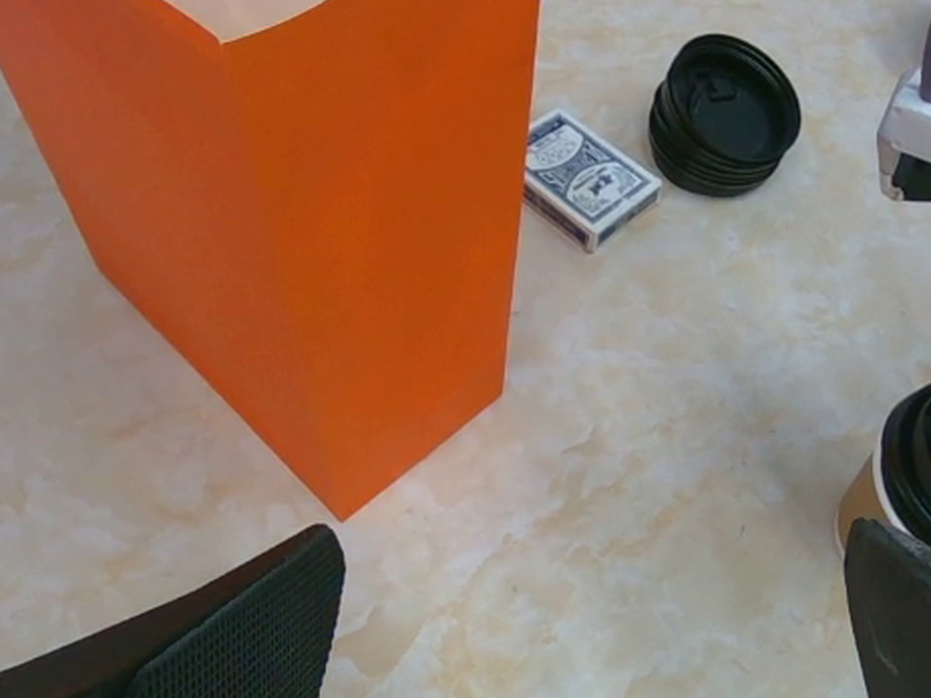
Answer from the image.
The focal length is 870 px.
> State the distance between the gripper fingertips and the small printed box located at 594,188.
roughly 41.8 centimetres
